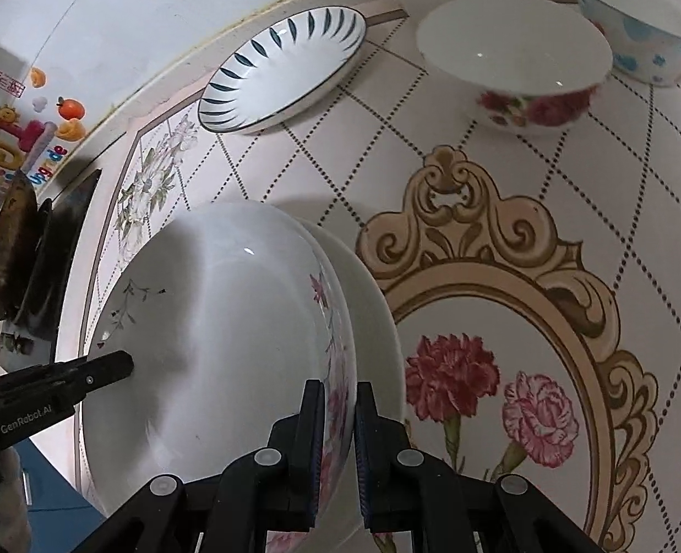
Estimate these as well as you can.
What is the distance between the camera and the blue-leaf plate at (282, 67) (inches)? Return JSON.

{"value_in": 11.6}

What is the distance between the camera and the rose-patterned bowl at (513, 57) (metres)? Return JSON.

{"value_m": 0.191}

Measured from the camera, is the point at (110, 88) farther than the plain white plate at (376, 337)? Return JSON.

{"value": true}

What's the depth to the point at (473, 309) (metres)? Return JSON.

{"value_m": 0.157}

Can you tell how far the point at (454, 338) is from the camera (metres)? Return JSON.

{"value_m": 0.157}

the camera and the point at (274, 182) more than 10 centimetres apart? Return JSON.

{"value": true}

